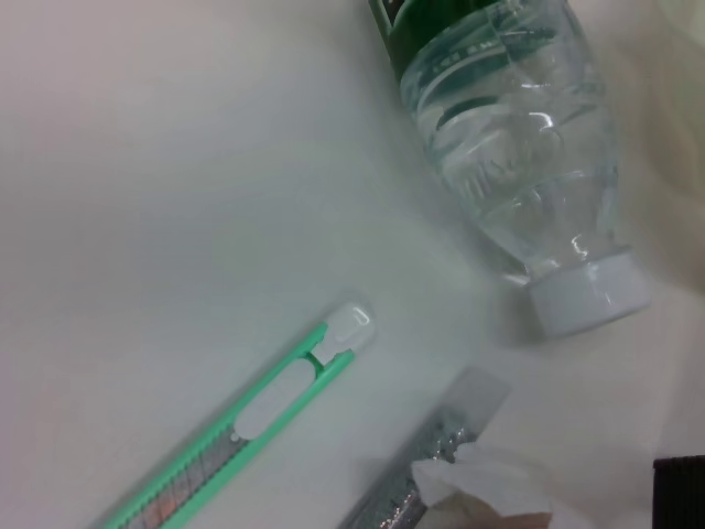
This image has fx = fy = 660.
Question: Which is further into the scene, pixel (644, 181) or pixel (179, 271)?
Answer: Pixel (644, 181)

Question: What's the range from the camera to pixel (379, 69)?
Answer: 249 mm

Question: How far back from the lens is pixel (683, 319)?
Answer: 244 mm

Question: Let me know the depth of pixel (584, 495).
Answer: 215 mm

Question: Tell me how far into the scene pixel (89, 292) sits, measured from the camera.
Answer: 201 mm

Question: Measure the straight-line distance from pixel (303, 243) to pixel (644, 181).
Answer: 137 mm

